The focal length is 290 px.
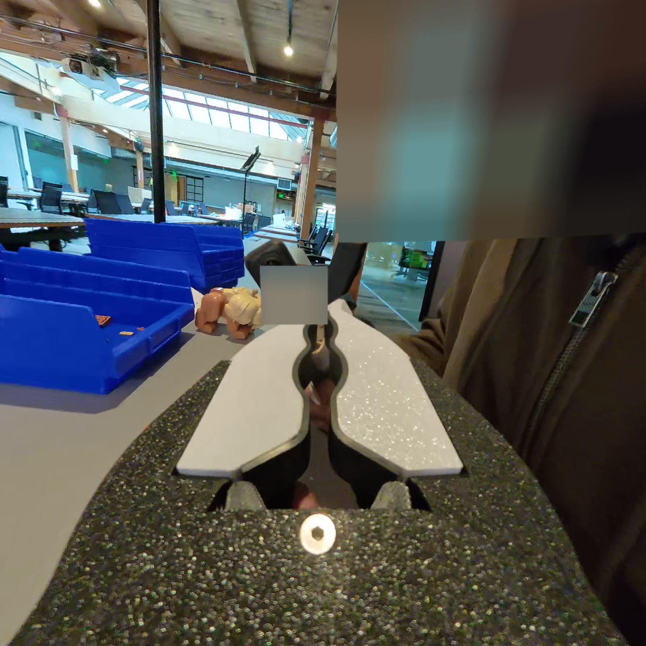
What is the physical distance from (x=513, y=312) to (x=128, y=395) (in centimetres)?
37.9

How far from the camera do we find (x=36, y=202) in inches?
191.61

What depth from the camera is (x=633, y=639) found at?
13.5 centimetres

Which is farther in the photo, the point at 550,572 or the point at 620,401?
the point at 620,401

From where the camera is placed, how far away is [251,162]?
3.919m

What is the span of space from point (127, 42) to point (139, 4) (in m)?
1.235

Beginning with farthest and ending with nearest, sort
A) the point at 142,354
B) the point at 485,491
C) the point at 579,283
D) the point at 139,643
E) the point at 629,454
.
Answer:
the point at 142,354 > the point at 579,283 > the point at 629,454 > the point at 485,491 > the point at 139,643

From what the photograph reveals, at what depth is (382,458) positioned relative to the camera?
0.065m

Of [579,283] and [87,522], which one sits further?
[579,283]

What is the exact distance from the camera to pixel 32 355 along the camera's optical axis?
0.283m

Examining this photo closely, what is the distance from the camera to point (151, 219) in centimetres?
402.7

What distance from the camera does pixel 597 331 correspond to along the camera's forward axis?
6.70 inches

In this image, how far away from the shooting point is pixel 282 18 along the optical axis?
3.907m

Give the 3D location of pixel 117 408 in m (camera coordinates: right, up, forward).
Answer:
(-0.208, -0.088, 0.291)

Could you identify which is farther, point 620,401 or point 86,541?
point 620,401

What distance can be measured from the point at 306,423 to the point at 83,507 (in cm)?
22.3

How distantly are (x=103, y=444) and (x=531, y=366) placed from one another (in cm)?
34.6

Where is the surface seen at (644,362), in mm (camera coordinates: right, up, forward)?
(161, -20, 148)

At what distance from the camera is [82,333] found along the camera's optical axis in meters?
0.271

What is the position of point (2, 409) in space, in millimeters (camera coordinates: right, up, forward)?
(-297, -81, 265)

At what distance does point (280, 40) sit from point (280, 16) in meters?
0.454

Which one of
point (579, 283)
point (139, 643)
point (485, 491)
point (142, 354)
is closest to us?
point (139, 643)

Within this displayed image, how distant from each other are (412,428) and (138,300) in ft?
1.659
